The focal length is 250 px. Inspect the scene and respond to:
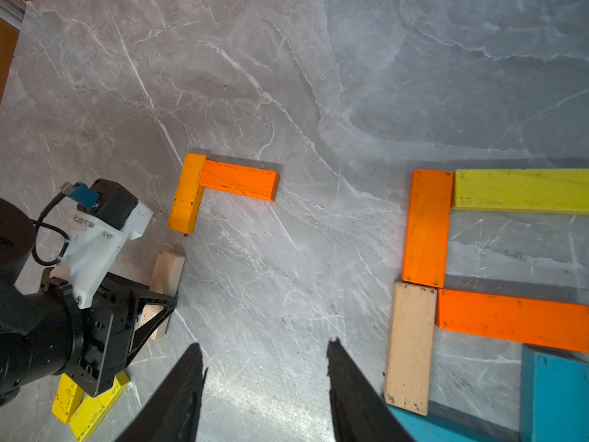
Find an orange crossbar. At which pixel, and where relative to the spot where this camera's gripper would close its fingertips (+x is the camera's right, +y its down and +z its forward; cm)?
(517, 319), offset (16.9, 1.7, 10.5)

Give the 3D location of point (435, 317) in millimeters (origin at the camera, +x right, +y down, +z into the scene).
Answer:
(111, 72, 215)

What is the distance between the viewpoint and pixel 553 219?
0.712 feet

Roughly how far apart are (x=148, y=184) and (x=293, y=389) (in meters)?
0.285

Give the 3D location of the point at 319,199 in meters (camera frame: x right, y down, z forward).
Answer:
(0.024, -0.021, 0.259)

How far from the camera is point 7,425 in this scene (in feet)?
1.045

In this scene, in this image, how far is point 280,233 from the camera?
0.263 meters

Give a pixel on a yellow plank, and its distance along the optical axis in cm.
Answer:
(532, 190), 20.9 cm

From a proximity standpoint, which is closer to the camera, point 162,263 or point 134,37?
point 162,263

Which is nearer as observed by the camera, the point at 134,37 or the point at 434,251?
the point at 434,251

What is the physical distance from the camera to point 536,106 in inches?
9.05

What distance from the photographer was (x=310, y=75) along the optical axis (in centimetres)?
27.9

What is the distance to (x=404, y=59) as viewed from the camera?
258 millimetres

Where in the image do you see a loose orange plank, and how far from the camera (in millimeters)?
[239, 179], 267 millimeters

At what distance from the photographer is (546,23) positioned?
236mm

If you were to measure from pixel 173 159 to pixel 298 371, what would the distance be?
0.272m

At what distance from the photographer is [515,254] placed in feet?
0.718

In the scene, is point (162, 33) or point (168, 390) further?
point (162, 33)

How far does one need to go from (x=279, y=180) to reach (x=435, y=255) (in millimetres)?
156

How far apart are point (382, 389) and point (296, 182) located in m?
0.193
